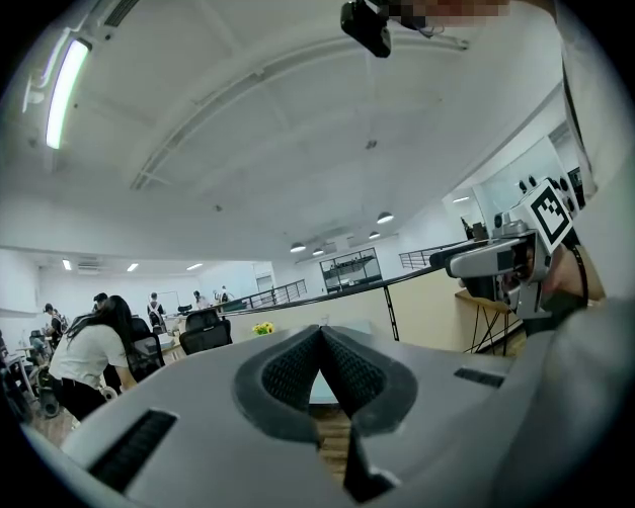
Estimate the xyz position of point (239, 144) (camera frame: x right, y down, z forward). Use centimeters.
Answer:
(-132.6, -186.2, 208.0)

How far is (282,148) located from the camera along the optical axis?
2374mm

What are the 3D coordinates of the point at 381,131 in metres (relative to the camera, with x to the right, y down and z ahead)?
(1.091, -2.106, 2.062)

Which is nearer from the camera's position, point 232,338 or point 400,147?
point 232,338

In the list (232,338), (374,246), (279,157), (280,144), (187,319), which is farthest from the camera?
(374,246)

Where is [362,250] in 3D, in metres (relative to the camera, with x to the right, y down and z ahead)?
(2.160, -0.170, 7.211)

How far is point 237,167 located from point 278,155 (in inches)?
33.13

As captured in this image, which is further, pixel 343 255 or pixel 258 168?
pixel 343 255

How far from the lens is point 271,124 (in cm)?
190.8

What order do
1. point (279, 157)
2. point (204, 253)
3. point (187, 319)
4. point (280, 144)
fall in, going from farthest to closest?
point (204, 253), point (279, 157), point (280, 144), point (187, 319)

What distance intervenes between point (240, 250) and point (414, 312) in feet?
14.972

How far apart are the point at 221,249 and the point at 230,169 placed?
2.092 m

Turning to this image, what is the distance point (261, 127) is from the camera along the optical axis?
1.904m

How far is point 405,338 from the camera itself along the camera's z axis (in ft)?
3.909

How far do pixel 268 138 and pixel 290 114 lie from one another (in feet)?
1.788

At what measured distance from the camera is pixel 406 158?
2.603 meters

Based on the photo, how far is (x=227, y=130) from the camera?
176.4 centimetres

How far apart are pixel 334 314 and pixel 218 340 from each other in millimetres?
1200

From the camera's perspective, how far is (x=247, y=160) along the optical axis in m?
2.457

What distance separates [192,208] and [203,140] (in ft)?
5.797

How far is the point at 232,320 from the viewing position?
1.614m

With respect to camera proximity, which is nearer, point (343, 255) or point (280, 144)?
point (280, 144)

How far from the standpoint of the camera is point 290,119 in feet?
6.180
